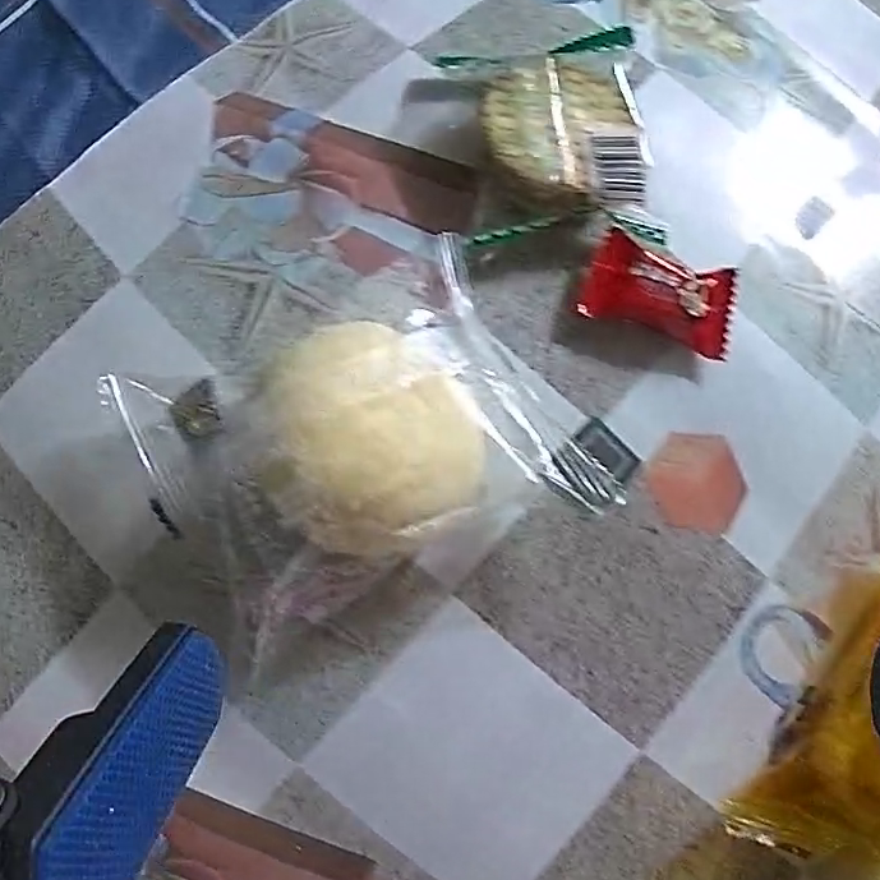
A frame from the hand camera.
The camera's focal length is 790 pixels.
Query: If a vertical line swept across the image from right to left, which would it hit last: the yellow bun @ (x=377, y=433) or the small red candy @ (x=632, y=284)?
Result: the yellow bun
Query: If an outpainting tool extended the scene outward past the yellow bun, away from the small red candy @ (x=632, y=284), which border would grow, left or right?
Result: left
